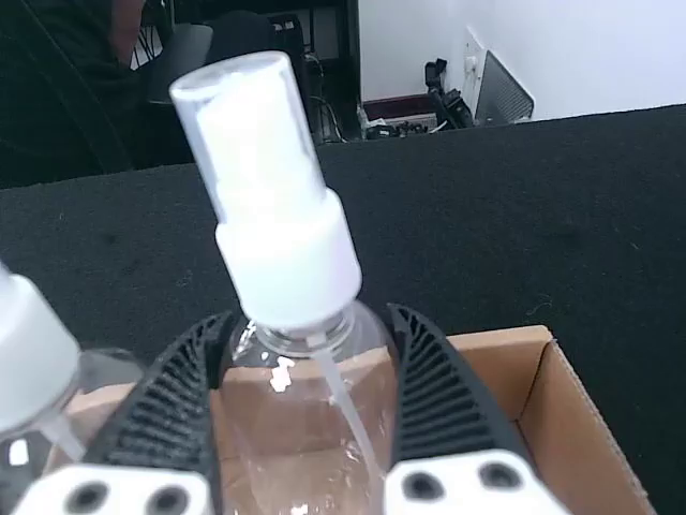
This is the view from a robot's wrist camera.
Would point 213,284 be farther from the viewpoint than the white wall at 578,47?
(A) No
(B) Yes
A
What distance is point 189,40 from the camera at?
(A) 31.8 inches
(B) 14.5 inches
A
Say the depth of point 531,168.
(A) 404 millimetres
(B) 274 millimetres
B
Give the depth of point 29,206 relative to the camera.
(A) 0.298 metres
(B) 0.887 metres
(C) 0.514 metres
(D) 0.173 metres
A
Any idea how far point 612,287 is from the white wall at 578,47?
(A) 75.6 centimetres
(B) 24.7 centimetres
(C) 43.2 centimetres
A
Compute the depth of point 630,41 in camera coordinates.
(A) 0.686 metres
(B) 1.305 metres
A
